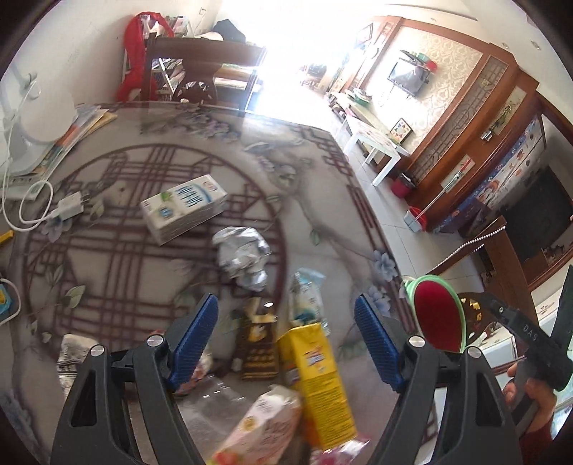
**Question:** The crumpled silver foil wrapper — how wide is it in reality, in millimeters?
**Answer:** 59

**Question:** Which is closer to where the photo was taken from, the crumpled silver foil wrapper or the yellow carton?
**Answer:** yellow carton

**Question:** Kindly provide the distance between the table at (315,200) and the crumpled silver foil wrapper at (243,256). Use millimeters.
**Answer:** 225

**Question:** Range to the blurred pink packet, in millimeters?
**Answer:** 122

**Question:** Please compare the table and the dark brown sachet and say which is nearer to the camera.
**Answer:** dark brown sachet

